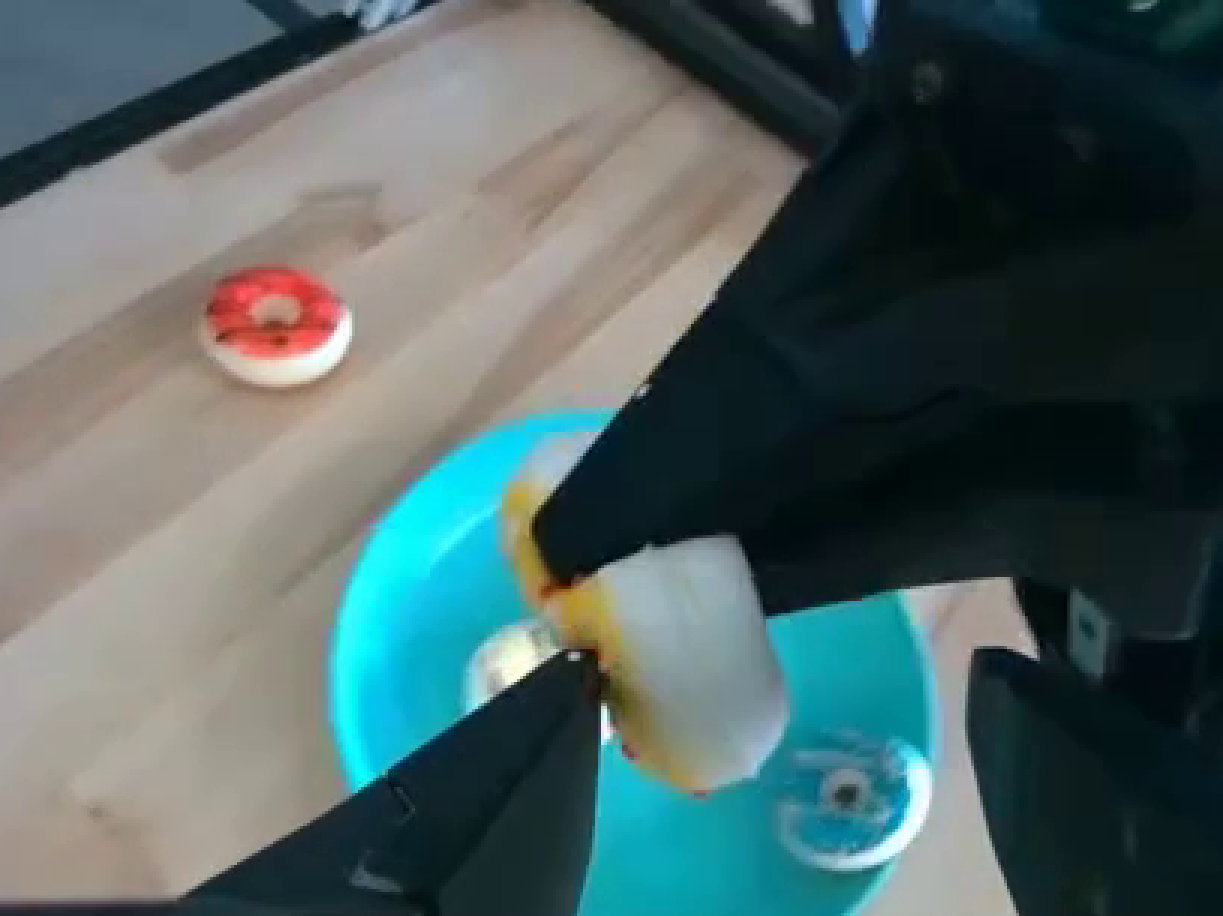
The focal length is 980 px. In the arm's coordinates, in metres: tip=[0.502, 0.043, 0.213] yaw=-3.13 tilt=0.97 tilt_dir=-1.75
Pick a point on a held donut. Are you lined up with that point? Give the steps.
Held donut: at (674, 677)
Spot straight below the gripper: (792, 723)
Error right in the image ≈ -0.015 m
Error up in the image ≈ 0.002 m
Image right, in the arm's axes = (cos(yaw), sin(yaw)) = (cos(-3.13), sin(-3.13)) = (-1.000, -0.012)
Image up, in the arm's axes = (-sin(yaw), cos(yaw)) = (0.012, -1.000)
Move = error right × image right + error up × image up = -0.015 × (-1.000, -0.012) + 0.002 × (0.012, -1.000) = (0.015, -0.002) m
Target = tip + move = (0.502, 0.043) + (0.015, -0.002) = (0.517, 0.041) m
Distance to move = √(0.015² + (-0.002)²) = 0.015 m
Lined up (within 0.02 m)? 0.015 < 0.02, so yes
